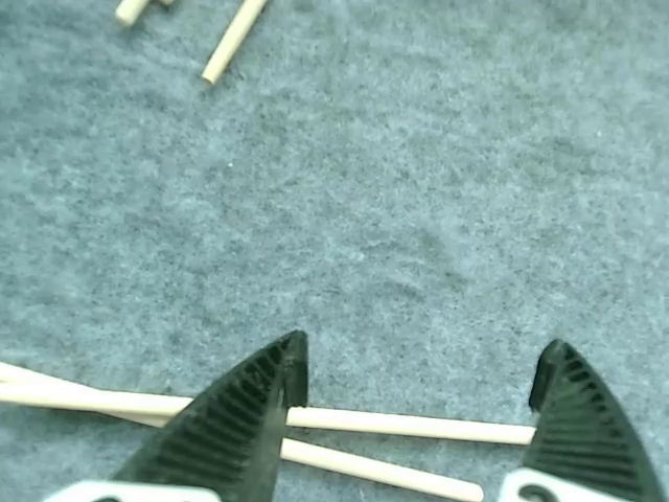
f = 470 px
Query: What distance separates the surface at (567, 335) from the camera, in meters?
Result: Roughly 0.166 meters.
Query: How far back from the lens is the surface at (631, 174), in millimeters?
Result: That's 175 millimeters.
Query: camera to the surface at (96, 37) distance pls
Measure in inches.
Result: Depth: 6.5 inches.
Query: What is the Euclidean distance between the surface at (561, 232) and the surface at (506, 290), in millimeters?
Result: Straight line: 30 millimeters.
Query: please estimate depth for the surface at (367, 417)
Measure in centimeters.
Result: About 15.5 centimeters.
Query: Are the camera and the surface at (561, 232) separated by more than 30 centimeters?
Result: no
